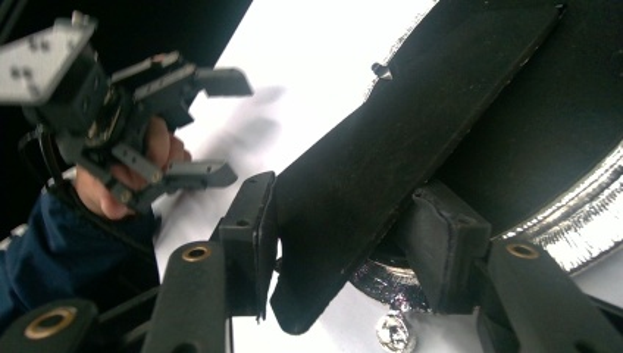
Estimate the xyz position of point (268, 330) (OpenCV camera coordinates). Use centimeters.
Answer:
(-2.1, 7.7, 15.9)

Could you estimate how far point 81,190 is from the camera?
26.4 centimetres

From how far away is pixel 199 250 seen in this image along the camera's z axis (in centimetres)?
6.8

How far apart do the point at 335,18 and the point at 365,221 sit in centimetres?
21.5

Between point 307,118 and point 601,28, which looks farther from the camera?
point 307,118

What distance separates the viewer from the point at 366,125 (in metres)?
0.121

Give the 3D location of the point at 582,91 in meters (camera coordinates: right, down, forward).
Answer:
(0.072, -0.022, 0.084)

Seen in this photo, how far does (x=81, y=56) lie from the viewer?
18.9cm

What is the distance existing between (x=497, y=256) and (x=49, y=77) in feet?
0.695

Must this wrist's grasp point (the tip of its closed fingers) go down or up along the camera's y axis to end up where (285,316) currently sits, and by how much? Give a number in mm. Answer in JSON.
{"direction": "down", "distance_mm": 30}

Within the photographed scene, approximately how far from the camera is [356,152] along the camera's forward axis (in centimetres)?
11.0

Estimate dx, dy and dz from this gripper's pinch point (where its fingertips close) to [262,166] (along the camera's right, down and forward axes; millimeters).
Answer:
(-45, -13, 126)

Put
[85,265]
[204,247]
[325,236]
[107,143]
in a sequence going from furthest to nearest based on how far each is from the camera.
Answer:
[85,265] > [107,143] > [325,236] > [204,247]

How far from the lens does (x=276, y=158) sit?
0.228 m

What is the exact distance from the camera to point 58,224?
0.278 m

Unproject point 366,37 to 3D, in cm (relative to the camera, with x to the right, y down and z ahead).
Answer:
(3.6, -9.0, 20.8)

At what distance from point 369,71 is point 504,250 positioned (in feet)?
0.481

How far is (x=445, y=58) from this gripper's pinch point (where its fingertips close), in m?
0.065

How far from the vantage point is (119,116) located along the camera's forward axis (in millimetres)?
220

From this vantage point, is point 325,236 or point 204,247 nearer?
point 204,247

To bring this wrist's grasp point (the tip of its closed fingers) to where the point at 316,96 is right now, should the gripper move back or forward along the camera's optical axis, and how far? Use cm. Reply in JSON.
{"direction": "forward", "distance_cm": 11.0}

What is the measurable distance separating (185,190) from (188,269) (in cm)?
29.6

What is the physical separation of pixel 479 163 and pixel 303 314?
0.068 metres

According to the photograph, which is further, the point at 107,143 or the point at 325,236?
the point at 107,143

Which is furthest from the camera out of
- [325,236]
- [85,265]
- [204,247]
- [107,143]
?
[85,265]

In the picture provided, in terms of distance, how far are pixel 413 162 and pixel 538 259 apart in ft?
0.126

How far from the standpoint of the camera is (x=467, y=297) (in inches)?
2.74
